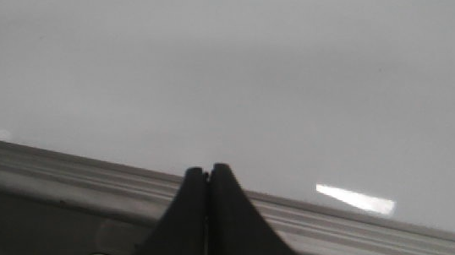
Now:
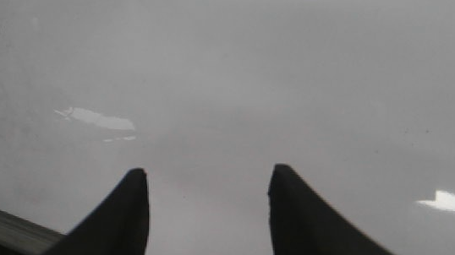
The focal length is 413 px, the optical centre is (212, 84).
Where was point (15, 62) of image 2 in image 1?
out of view
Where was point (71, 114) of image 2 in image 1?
out of view
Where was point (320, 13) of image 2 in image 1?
out of view
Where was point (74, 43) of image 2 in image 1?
out of view
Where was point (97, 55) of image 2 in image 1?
out of view
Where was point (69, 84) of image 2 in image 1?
out of view
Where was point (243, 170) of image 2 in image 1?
[125, 3]
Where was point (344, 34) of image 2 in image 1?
out of view
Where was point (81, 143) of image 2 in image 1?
out of view
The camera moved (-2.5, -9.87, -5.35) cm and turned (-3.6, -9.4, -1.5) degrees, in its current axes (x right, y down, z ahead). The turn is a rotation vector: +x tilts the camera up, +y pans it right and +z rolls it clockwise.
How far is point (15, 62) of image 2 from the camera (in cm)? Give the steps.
Same point in image 1: out of view, so can't triangulate
Depth by eye ≈ 29.9 cm
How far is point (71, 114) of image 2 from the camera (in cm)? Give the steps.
Same point in image 1: out of view, so can't triangulate
Depth by eye ≈ 28.1 cm
